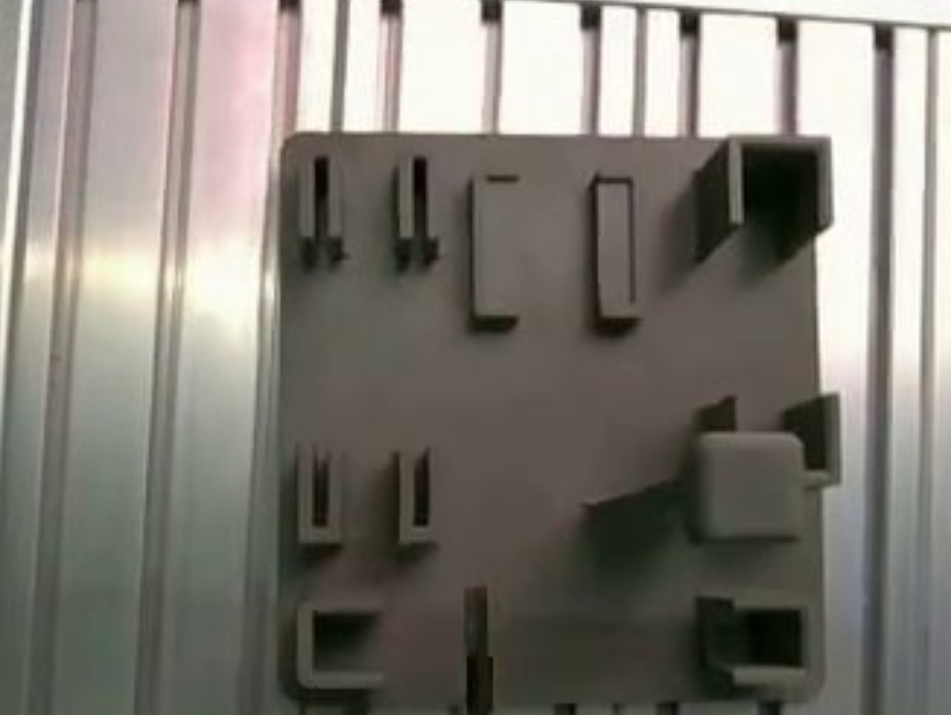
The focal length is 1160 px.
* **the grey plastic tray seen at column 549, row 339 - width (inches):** 7.9
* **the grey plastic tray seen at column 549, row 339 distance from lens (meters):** 0.441
